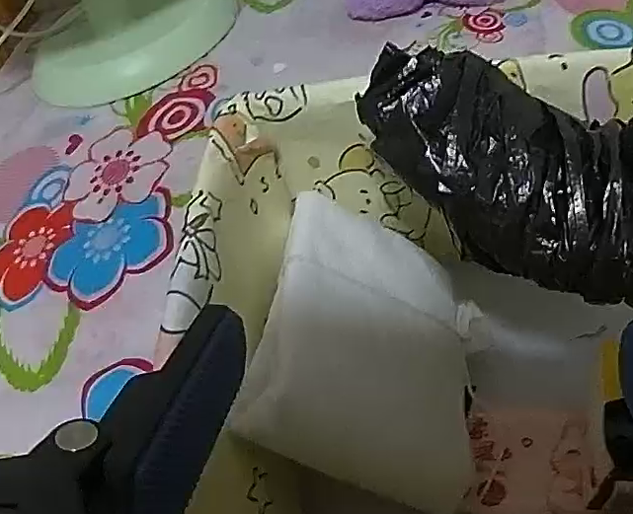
- distance from camera to the surface at x=197, y=36 (m)?
- 0.401 meters.
- does the surface at x=299, y=208 exceed 0.26 meters in distance from the camera
- No.
- camera to the surface at x=110, y=369 longer than camera to the surface at x=429, y=35?
- No.
- Taking 0.3 meters as the threshold, is the surface at x=357, y=380 beyond it from the camera?
- No.
- How far off is the surface at x=573, y=244 from whoever took this picture (m)?
- 0.128 meters.
